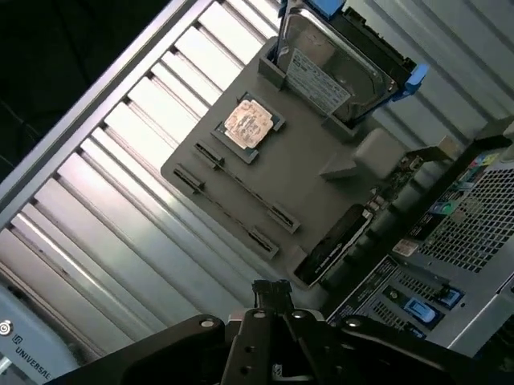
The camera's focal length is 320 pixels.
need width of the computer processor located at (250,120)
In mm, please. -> 63
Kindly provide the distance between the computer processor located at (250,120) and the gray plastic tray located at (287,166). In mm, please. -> 66
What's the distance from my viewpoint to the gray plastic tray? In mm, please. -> 361
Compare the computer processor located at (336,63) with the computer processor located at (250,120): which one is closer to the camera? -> computer processor located at (336,63)
